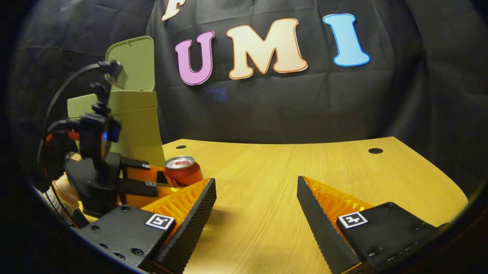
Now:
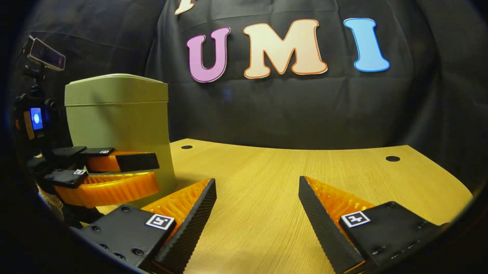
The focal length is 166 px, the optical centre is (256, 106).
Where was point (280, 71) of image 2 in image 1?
[262, 70]
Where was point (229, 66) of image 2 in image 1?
[215, 68]
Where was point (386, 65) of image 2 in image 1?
[366, 58]
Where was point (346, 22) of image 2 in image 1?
[325, 19]
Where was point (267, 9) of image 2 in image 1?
[248, 10]
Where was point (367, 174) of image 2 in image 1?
[348, 166]
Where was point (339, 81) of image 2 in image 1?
[320, 77]
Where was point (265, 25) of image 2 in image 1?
[246, 27]
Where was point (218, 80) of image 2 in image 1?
[205, 82]
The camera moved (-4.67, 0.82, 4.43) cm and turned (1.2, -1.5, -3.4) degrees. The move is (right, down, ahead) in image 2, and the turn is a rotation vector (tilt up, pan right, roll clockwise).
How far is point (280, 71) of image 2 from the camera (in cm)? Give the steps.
In image 1: (262, 70)
Lens distortion: too large to triangulate
Depth ≈ 71.1 cm
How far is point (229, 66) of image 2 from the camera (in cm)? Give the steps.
In image 1: (215, 68)
Lens distortion: too large to triangulate
Depth ≈ 80.5 cm
